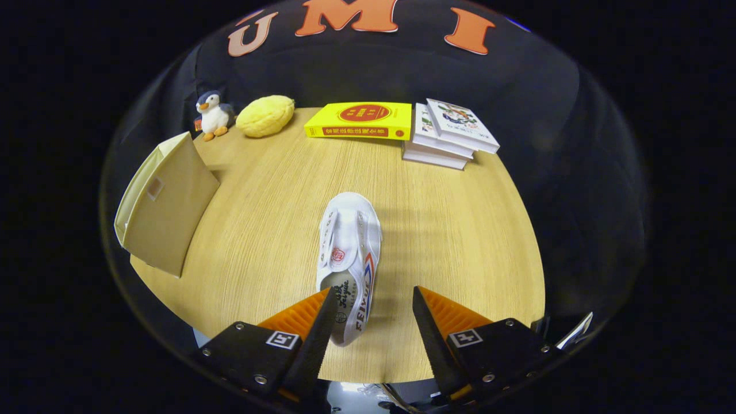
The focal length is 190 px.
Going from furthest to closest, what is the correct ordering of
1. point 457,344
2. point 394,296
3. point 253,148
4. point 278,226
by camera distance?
1. point 253,148
2. point 278,226
3. point 394,296
4. point 457,344

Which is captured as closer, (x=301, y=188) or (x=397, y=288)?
(x=397, y=288)

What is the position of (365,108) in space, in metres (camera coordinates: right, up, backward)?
(-0.022, 0.328, -0.436)

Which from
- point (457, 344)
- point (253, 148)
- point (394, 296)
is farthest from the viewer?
point (253, 148)

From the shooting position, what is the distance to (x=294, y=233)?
277 millimetres

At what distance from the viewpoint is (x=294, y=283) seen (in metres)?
0.23

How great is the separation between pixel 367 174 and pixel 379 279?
238 mm

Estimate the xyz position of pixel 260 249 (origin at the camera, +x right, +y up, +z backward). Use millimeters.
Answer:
(-175, -63, -251)

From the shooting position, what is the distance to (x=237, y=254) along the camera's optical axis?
238 millimetres

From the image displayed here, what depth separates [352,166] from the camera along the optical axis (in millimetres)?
389

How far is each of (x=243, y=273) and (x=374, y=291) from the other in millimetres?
198

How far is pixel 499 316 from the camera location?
21.0 cm

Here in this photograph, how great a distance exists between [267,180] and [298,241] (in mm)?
180

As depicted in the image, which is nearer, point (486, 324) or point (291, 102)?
point (486, 324)

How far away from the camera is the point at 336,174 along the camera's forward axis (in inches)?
14.55

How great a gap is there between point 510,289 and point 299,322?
335 millimetres

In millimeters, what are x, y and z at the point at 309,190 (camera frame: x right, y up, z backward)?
(-119, 53, -336)

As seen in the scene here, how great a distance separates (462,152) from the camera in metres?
0.38

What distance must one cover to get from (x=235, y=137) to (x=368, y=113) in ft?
1.42

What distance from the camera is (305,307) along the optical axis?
109 millimetres

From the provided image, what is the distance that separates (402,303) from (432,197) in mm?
232

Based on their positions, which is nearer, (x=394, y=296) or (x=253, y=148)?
(x=394, y=296)

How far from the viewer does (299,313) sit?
10.0 cm
